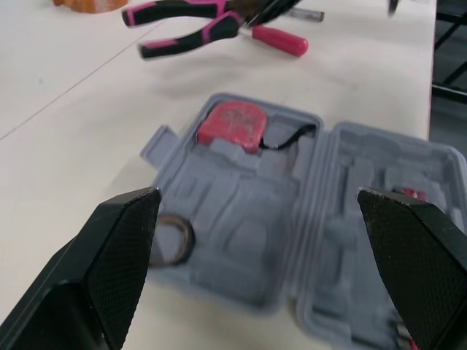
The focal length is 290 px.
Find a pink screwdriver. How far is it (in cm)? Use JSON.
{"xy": [282, 39], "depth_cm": 38.9}
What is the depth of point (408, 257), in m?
0.07
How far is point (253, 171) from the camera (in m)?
0.25
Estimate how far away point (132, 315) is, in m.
0.07
